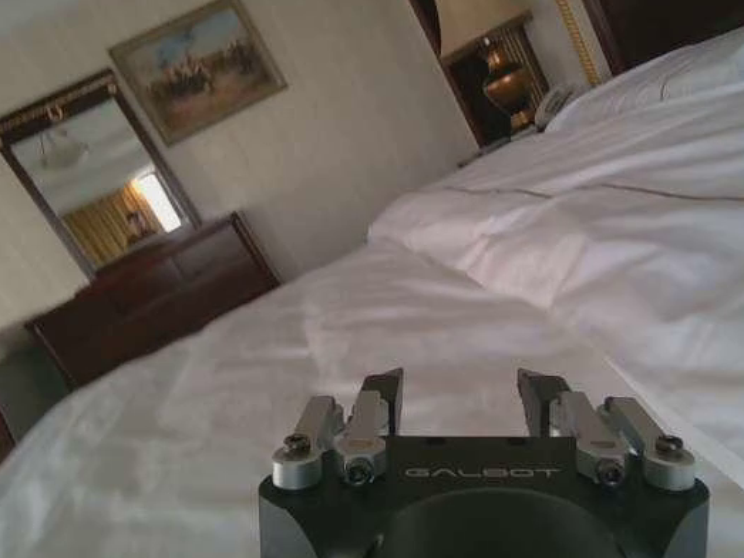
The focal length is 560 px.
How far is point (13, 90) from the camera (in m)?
3.065
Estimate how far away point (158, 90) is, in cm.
325.3
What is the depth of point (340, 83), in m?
3.534
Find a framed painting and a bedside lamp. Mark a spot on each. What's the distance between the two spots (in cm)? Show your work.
Framed painting: pixel (198, 50), depth ≈ 328.7 cm
Bedside lamp: pixel (478, 7), depth ≈ 227.9 cm
Difference in the image plane ≈ 159.9 cm
Depth difference = 328.7 − 227.9 = 100.8 cm
Straight-line distance = √(difference in the image plane² + depth difference²) = √(159.9² + 100.8²) = 189.0 cm
